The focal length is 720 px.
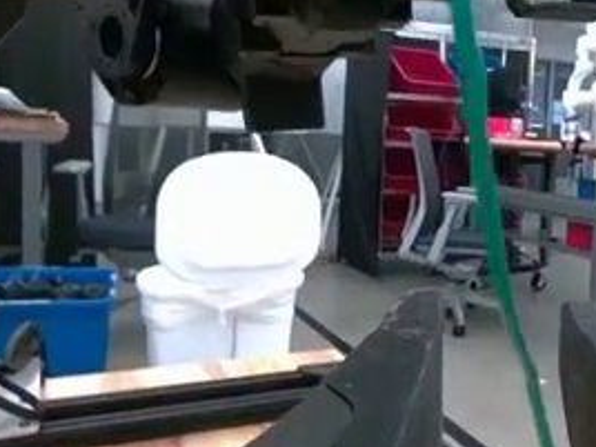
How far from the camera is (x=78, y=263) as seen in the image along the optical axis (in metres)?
3.138

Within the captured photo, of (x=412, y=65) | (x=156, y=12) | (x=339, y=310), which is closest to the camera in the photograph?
(x=156, y=12)

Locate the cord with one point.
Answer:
(477, 136)

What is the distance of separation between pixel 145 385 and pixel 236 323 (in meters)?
1.306

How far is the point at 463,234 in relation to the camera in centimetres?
370.9

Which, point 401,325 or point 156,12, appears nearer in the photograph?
point 401,325

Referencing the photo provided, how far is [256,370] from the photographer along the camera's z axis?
2.591ft

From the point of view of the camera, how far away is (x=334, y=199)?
5041mm

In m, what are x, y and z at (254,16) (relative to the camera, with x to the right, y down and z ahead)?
(-0.012, -0.063, 0.223)

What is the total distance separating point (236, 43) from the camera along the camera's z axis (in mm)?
274

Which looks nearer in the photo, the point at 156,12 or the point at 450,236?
the point at 156,12

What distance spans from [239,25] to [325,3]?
6.3 cm

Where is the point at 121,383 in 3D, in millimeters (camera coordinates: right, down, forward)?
(-169, 158, 761)

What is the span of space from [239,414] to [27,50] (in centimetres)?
368.1

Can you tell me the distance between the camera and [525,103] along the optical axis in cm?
423.4

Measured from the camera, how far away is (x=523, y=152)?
3.818m

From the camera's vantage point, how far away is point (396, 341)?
0.086 metres

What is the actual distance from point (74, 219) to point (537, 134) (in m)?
2.387
